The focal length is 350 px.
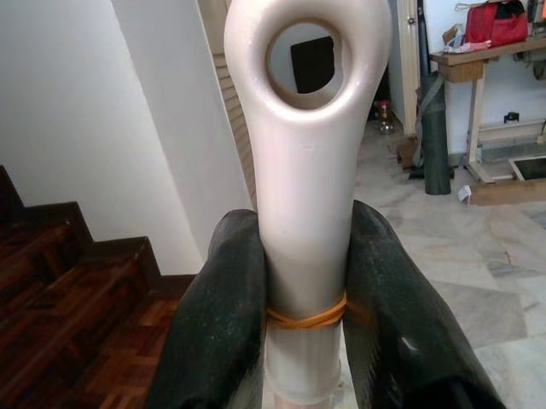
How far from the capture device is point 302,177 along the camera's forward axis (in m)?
0.065

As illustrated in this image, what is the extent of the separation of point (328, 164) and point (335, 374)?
66mm

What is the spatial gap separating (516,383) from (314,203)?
1096 mm

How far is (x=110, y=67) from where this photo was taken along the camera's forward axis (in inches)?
35.85

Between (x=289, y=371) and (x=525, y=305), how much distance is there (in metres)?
1.230

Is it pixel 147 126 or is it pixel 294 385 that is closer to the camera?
pixel 294 385

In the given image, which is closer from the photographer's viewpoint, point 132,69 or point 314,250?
point 314,250

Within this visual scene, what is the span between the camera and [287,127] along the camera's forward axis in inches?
2.42

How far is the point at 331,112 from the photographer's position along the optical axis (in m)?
0.061

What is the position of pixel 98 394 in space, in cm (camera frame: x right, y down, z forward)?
(-43.8, 46.8, 86.1)

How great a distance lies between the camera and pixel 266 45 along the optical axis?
0.060 metres

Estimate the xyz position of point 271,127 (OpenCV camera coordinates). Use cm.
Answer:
(-0.1, -1.4, 6.3)

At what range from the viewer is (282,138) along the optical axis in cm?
6.3

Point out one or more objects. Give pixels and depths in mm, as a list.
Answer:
- cream broom handle (305, 171): 64 mm

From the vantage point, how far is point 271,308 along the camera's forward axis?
0.269 ft

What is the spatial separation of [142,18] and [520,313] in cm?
138.0

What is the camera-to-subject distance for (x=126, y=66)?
904mm

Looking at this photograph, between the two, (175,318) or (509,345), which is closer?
(175,318)
